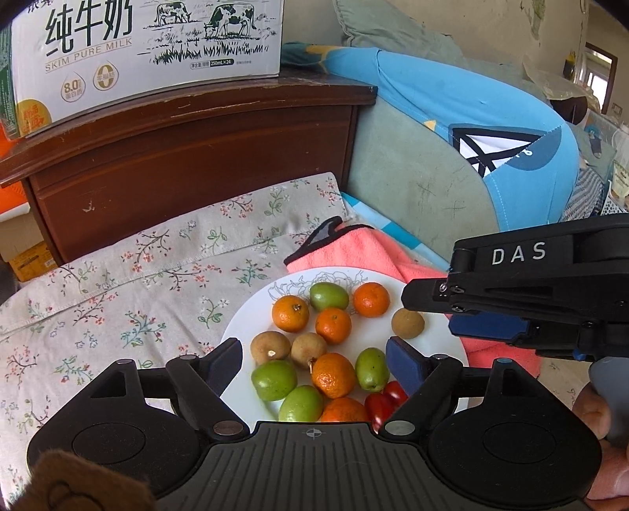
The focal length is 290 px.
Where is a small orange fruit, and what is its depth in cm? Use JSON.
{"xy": [291, 315], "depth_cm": 23.3}
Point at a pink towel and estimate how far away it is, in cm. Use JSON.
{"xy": [363, 247], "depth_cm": 30.4}
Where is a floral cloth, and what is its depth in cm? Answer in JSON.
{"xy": [160, 295], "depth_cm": 27.1}
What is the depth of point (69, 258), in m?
0.27
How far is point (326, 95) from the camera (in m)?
0.33
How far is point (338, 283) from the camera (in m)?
0.28
